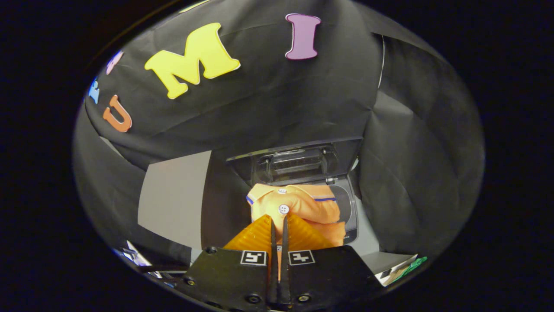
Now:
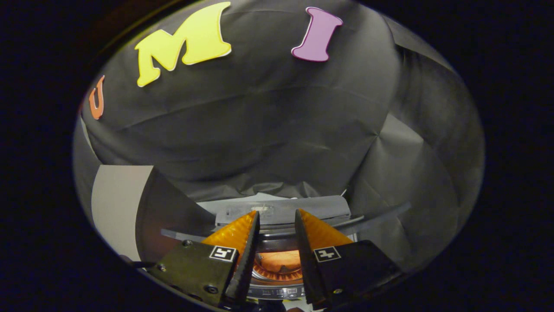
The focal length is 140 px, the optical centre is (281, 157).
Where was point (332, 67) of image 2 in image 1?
[322, 60]
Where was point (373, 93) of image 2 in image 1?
[361, 76]
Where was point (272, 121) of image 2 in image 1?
[284, 107]
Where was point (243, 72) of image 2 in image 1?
[252, 77]
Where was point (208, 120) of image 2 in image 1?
[233, 115]
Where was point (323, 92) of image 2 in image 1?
[319, 80]
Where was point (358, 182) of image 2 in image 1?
[364, 150]
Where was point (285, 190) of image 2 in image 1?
hidden
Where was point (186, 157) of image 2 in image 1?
[218, 146]
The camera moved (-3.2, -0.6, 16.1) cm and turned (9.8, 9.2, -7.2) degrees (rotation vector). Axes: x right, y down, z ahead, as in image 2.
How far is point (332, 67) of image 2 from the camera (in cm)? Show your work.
Match in image 1: (322, 60)
Lens distortion: too large to triangulate
Depth ≈ 35.8 cm
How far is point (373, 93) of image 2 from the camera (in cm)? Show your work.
Match in image 1: (361, 76)
Lens distortion: too large to triangulate
Depth ≈ 38.4 cm
